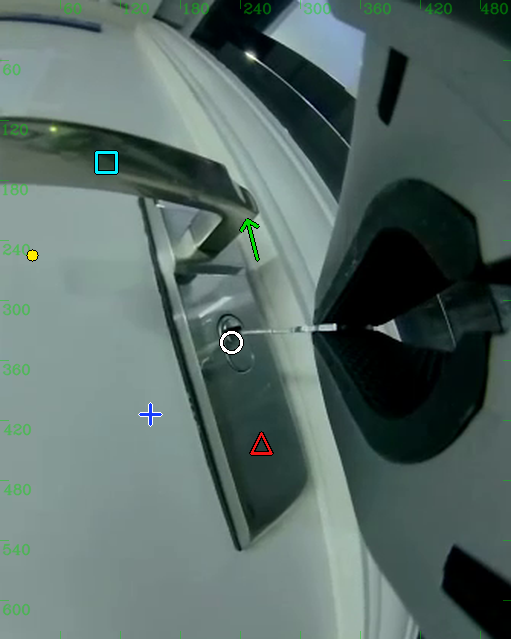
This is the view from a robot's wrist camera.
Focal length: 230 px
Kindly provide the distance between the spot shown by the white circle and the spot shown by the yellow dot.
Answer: 13.4 centimeters.
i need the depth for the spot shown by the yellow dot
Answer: 9.1 centimeters.
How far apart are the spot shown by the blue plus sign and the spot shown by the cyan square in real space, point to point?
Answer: 12.2 centimeters.
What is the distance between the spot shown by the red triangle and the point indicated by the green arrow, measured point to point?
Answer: 14.0 centimeters.
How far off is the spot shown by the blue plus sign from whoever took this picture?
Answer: 10.8 centimeters.
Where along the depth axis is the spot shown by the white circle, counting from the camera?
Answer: 14.9 centimeters.
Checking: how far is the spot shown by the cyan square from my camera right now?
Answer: 7.1 centimeters.
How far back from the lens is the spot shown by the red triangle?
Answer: 13.8 centimeters.
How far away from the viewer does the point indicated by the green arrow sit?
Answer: 13.7 centimeters.
